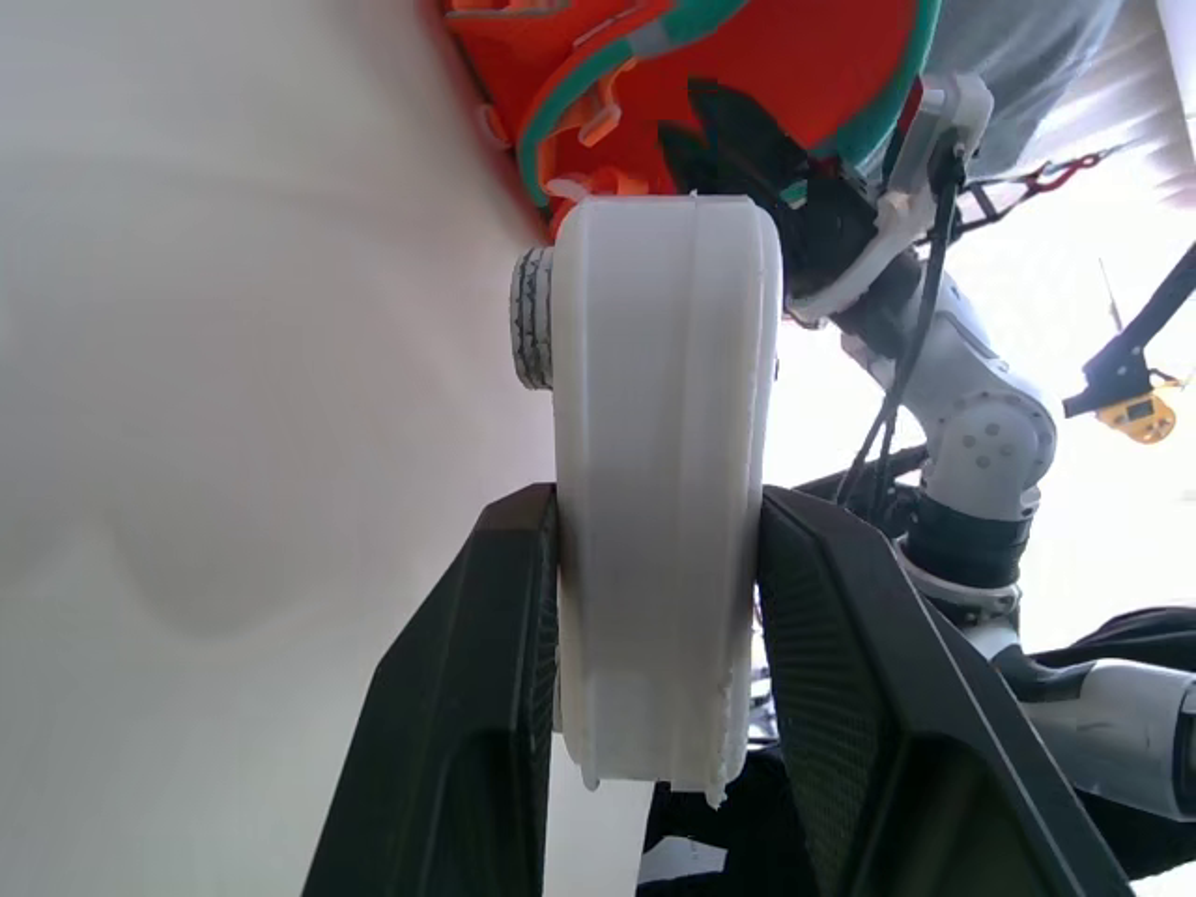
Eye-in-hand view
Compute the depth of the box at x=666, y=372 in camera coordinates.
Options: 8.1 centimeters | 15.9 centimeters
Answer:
8.1 centimeters
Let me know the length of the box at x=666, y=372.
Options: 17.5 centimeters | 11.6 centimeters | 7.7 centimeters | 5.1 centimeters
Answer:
7.7 centimeters
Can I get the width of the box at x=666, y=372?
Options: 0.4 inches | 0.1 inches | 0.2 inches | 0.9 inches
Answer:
0.9 inches
